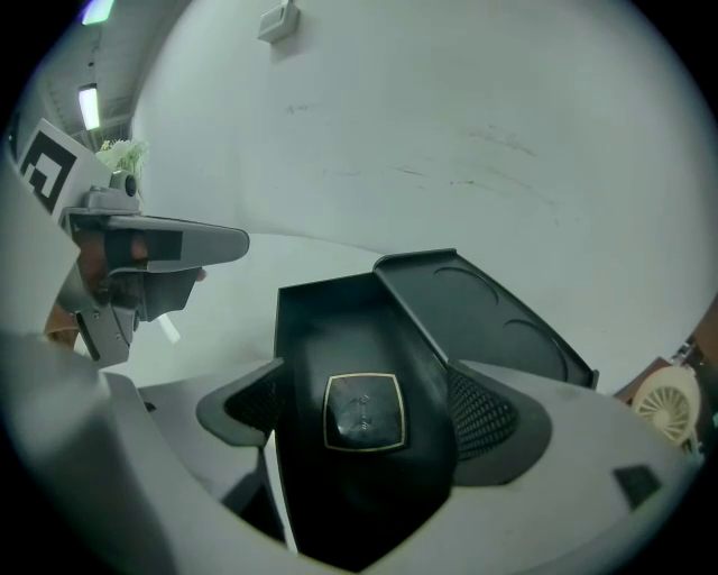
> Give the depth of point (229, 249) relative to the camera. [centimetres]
Approx. 10.9 cm
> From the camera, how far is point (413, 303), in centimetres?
Approx. 15.8 cm
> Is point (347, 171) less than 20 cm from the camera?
No
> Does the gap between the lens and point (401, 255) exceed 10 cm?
Yes
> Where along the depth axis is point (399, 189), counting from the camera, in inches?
Approx. 11.4 in
